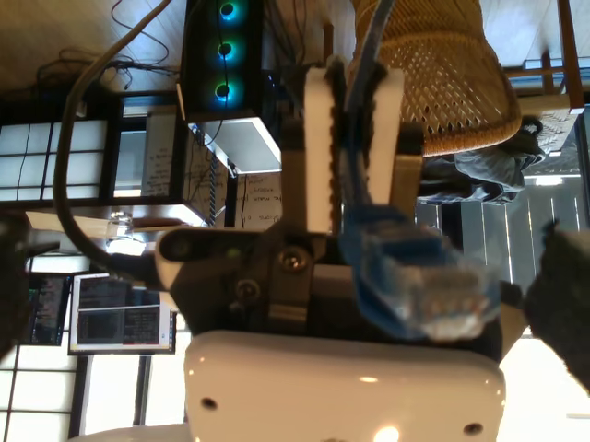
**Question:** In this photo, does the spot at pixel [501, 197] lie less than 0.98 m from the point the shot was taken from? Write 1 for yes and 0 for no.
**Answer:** 0

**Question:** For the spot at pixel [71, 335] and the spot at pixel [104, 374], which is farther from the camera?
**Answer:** the spot at pixel [104, 374]

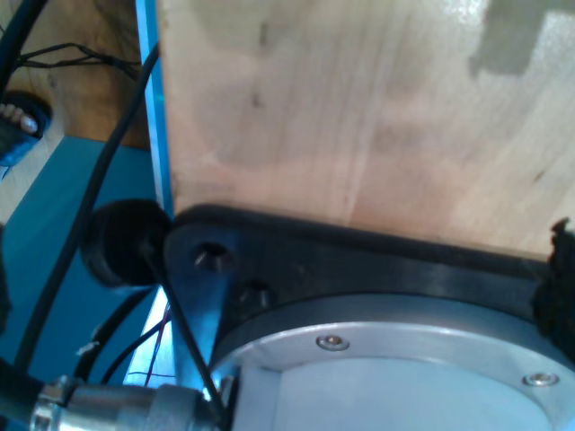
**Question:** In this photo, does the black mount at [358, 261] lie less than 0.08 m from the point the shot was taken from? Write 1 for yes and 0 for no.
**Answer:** 0

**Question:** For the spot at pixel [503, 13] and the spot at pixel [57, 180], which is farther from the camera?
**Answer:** the spot at pixel [57, 180]

